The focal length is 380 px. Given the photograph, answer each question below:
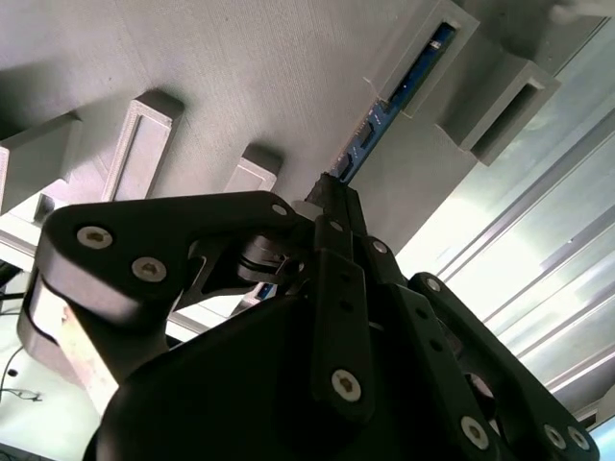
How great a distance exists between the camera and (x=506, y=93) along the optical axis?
0.125 meters

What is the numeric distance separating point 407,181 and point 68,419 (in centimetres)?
194.8

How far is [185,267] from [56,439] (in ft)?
6.999

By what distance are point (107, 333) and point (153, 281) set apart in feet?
0.041

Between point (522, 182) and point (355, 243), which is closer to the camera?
point (355, 243)

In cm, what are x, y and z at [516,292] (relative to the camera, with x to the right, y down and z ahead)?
(11.5, 3.6, 20.7)

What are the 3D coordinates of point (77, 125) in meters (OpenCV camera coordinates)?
(-0.099, -0.044, 0.164)

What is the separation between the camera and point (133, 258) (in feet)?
0.249

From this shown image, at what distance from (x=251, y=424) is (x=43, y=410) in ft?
6.515

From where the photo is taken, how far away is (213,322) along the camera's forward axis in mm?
234

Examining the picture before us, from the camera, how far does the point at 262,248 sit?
0.111 metres

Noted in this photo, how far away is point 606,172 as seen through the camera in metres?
0.169

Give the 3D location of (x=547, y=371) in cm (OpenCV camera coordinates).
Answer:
(15.2, 9.1, 23.7)

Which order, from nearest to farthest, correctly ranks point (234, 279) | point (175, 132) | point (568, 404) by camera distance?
point (234, 279) < point (175, 132) < point (568, 404)

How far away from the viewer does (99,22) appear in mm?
142

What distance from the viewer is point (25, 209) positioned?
0.199m

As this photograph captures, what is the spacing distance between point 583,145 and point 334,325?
0.501 ft

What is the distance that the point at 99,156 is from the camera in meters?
0.172

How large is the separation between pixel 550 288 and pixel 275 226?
174 millimetres

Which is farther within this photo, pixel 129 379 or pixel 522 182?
pixel 522 182

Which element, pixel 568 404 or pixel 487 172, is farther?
pixel 568 404

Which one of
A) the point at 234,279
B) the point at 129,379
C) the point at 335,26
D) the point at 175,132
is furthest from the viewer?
the point at 175,132

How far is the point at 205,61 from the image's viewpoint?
148 mm
